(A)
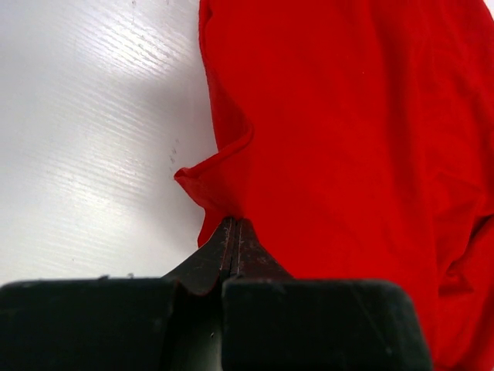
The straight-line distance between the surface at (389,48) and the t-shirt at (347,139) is 0.079 metres.
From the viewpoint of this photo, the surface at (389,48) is 0.242 metres away.
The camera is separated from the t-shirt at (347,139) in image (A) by 0.264 metres.
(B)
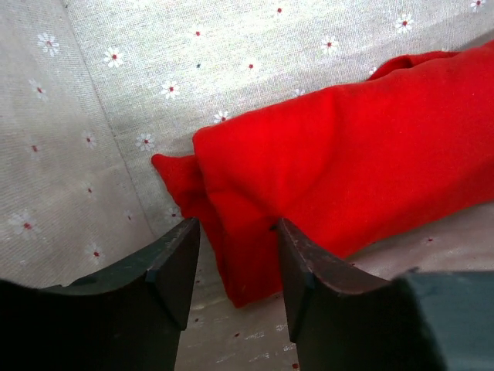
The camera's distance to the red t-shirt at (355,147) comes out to 0.137 metres.
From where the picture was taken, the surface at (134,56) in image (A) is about 0.212 metres away.
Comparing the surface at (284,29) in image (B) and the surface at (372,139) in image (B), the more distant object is the surface at (284,29) in image (B).
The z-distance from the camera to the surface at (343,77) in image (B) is 0.179 metres.
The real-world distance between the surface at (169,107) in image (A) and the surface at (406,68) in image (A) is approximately 0.195 metres.
